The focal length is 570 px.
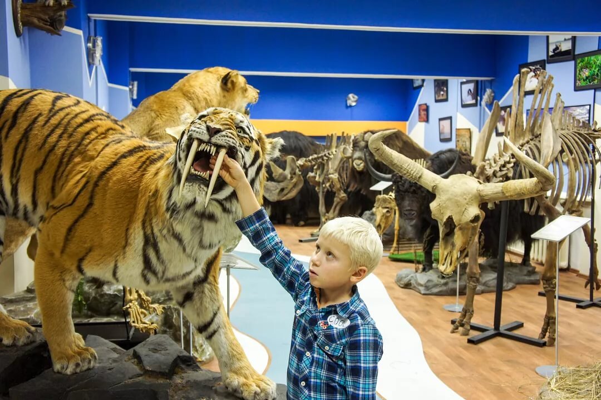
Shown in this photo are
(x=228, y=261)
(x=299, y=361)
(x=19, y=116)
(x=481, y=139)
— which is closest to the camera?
(x=299, y=361)

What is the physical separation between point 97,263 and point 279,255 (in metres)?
0.76

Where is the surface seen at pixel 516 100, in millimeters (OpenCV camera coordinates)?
(1773, -821, 4695)

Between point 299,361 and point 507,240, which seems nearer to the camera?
point 299,361

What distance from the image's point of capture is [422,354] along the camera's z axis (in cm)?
405

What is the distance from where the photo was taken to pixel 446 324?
15.6ft

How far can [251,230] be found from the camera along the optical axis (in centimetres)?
188

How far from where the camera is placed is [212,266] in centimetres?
238

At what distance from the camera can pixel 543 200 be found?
4555mm

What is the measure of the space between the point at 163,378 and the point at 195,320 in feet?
1.24

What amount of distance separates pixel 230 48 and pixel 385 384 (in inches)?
164

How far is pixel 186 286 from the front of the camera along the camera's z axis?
2.35 m

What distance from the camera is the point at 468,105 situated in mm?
8422

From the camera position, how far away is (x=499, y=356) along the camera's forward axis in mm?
4078

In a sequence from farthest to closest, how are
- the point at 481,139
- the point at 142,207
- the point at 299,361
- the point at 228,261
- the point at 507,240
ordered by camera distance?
1. the point at 507,240
2. the point at 481,139
3. the point at 228,261
4. the point at 142,207
5. the point at 299,361

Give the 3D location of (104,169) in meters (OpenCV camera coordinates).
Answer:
(-0.79, -0.12, 2.31)

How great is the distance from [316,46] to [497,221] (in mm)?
2752

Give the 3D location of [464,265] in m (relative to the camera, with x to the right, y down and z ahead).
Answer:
(1.75, 0.70, 6.09)

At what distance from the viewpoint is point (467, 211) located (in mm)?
4176

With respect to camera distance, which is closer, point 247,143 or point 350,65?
point 247,143

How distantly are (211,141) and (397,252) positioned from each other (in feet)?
20.7

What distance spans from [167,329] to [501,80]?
18.6ft

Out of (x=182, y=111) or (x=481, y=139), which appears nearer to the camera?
(x=182, y=111)
